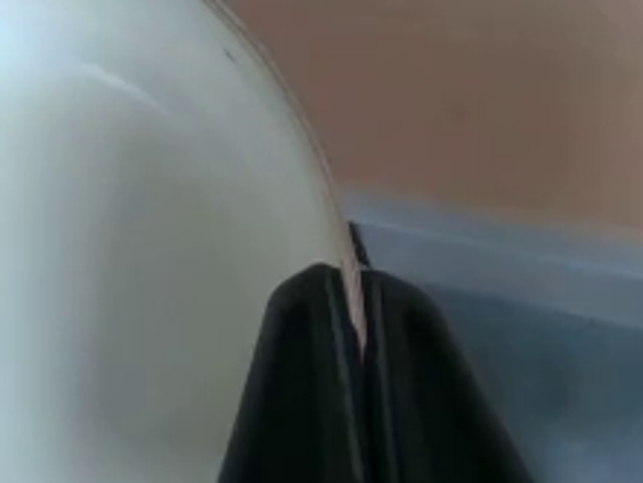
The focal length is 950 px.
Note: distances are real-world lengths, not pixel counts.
### How far is point (458, 50) to point (237, 193)?
Just about 3.8 inches.

### Would you say point (208, 144) or point (458, 50) is farther from the camera?
Point (458, 50) is further away.

### Checking: how far is point (365, 1) from point (149, 362)?
Around 4.8 inches.

### Which one is less deep in the scene, point (237, 193) or point (365, 1)?
Point (237, 193) is nearer the lens.

### Is distance camera to point (129, 251) smaller than 10 inches? Write 1 for yes and 0 for no.
1

### Estimate, in the real 3D scene, the distance from point (190, 321) to point (208, 144).
About 1.3 inches, straight-line.

### Tell me the distance from the viewpoint to point (149, 362).
7.0 inches from the camera.

